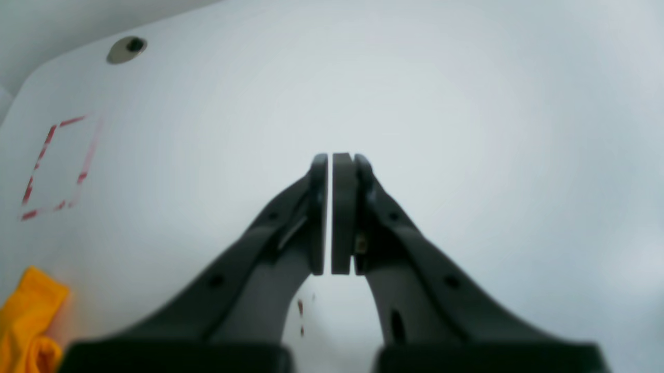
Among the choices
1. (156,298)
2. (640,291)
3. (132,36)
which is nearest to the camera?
(640,291)

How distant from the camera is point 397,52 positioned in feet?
1.01

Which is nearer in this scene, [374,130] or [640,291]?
[640,291]

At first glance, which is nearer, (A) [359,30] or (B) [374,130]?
(B) [374,130]

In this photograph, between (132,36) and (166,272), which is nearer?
(166,272)

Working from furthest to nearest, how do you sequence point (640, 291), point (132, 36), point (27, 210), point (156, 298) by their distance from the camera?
1. point (132, 36)
2. point (27, 210)
3. point (156, 298)
4. point (640, 291)

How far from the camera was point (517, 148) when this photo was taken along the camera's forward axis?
0.758ft

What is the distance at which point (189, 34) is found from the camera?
1.459 feet

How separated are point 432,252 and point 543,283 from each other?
0.16m

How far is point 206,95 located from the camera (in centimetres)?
34.3

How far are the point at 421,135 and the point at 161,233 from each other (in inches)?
9.73

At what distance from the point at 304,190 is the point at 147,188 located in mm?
258

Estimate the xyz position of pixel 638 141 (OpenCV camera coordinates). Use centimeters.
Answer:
(23.3, -3.8, 21.4)

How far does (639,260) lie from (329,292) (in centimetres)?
20.0

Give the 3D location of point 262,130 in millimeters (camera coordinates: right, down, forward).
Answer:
(-77, -61, 290)

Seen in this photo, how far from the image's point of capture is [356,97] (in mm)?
288

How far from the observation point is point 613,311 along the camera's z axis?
16.4 centimetres

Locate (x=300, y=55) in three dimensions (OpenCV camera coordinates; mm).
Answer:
(-46, -165, 346)

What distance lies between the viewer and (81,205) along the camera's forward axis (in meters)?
0.29

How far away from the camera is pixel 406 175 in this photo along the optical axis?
23.5 centimetres

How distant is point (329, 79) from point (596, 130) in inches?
9.71

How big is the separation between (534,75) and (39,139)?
59.7 cm

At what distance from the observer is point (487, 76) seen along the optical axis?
0.889ft
